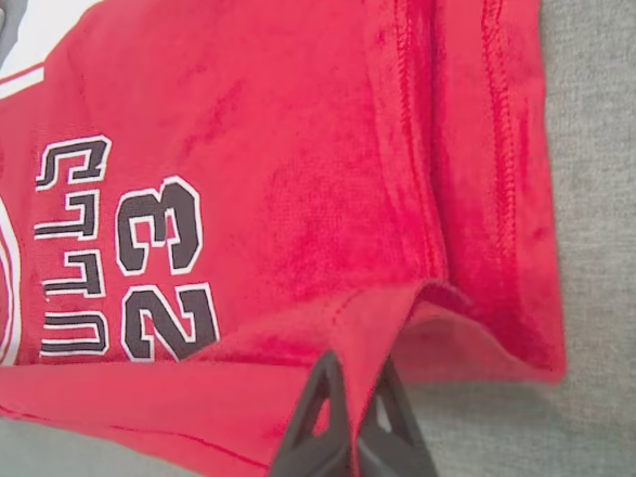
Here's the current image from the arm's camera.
Q: distance from the red jersey @ (257, 152) to the surface at (265, 387)? [millimetres]
A: 94
Q: Please tell me the depth of the surface at (516, 474) as seen from the camera. [millimetres]
A: 145
Q: Compute the depth of the red jersey @ (257, 152) in camera coordinates. [millimetres]
A: 220
